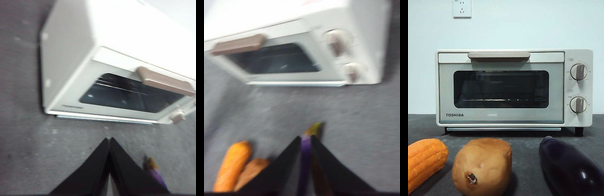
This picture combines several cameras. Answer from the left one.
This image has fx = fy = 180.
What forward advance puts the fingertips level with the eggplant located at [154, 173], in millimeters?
Around 222 millimeters to go.
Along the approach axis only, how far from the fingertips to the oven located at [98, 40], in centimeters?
12.6 centimeters forward.
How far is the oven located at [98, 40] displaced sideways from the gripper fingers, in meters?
0.014 meters left, approximately.
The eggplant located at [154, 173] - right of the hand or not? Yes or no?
yes
